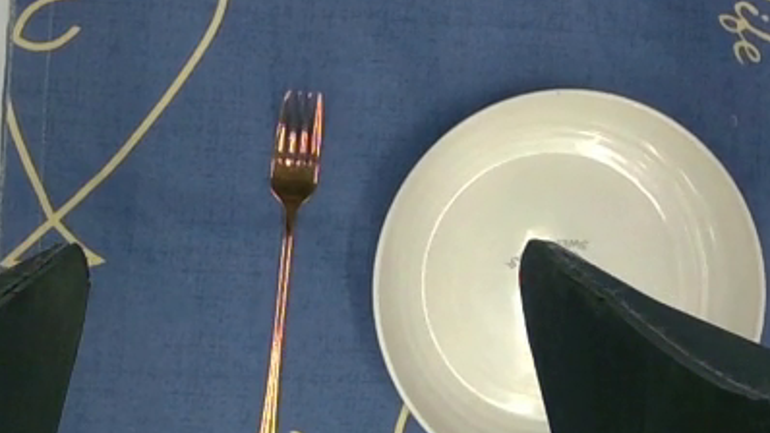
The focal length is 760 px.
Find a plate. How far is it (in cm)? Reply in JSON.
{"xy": [581, 169], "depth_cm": 38.9}
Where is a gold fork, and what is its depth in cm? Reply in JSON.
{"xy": [300, 120], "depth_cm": 38.7}
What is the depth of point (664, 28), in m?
0.40
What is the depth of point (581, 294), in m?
0.12
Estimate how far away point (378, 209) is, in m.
0.39
